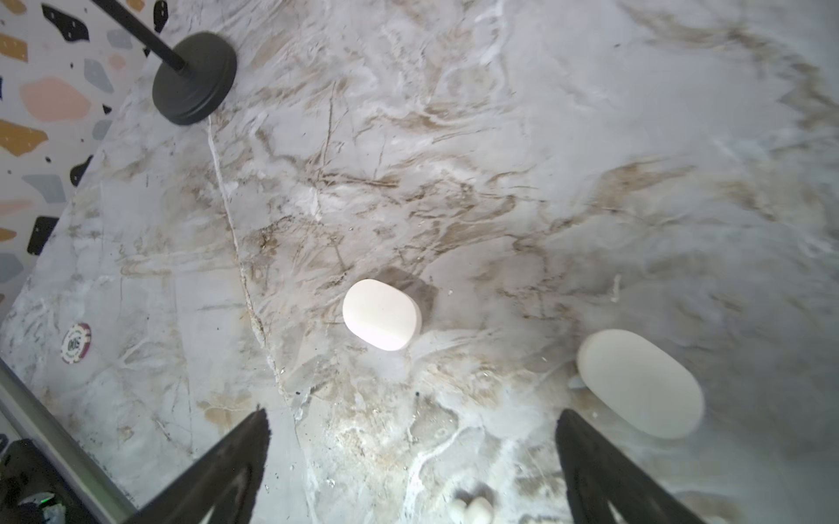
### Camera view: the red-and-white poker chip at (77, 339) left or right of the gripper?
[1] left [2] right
[1] left

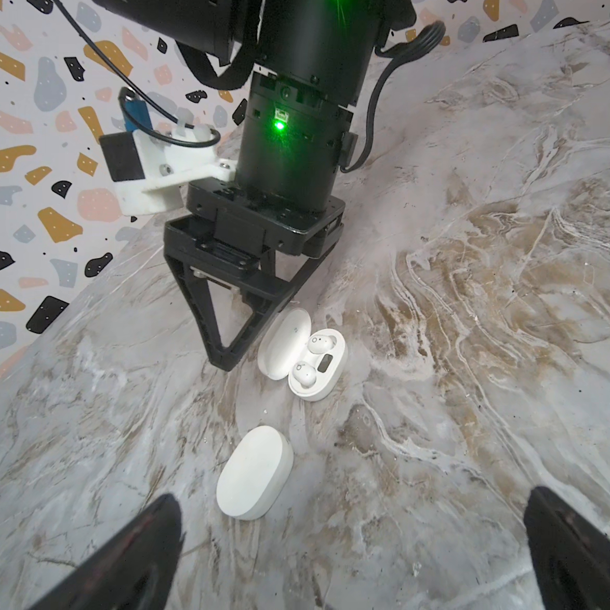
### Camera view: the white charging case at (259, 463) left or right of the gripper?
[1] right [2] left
[2] left

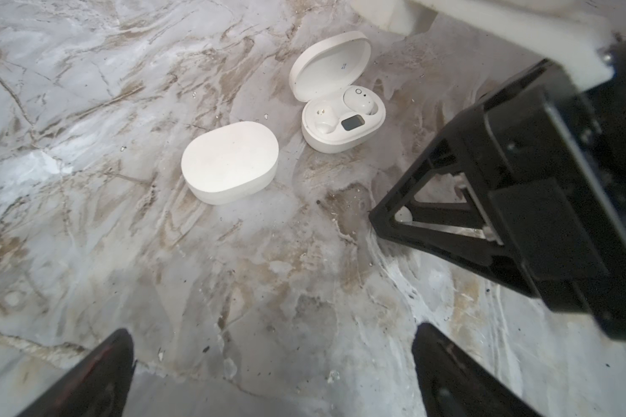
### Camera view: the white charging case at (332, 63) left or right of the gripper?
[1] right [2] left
[1] right

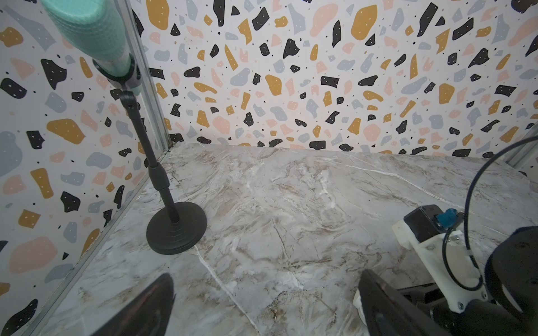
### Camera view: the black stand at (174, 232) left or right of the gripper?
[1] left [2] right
[1] left

